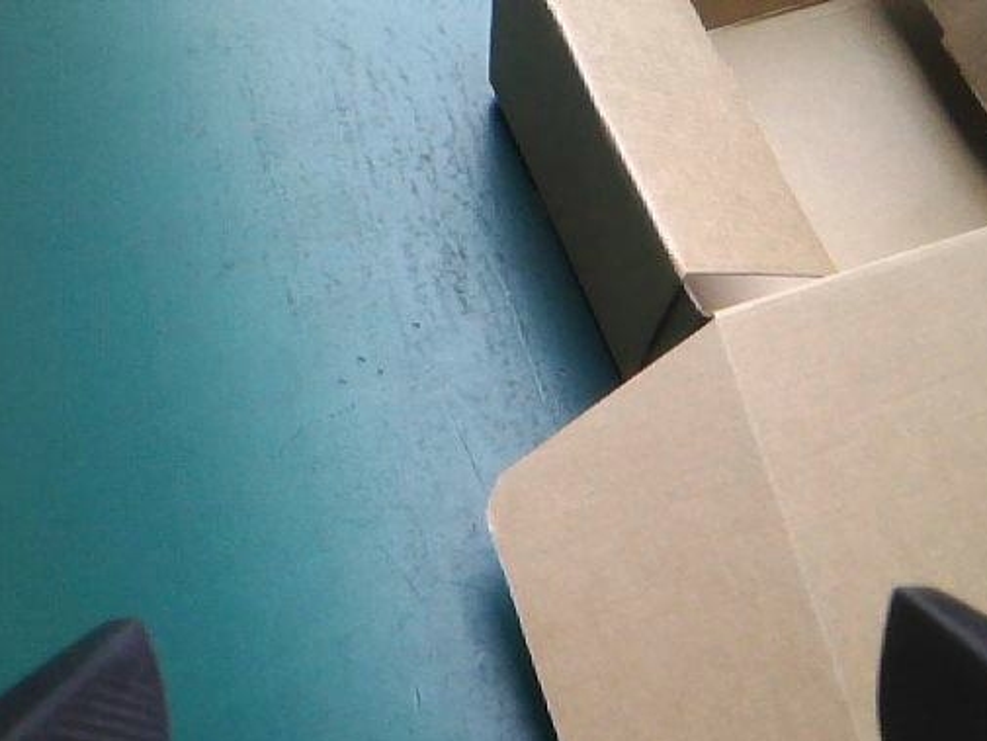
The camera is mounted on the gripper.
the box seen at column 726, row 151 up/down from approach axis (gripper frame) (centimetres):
up 3.6
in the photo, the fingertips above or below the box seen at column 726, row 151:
below
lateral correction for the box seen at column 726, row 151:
right
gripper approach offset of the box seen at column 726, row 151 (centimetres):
29.7
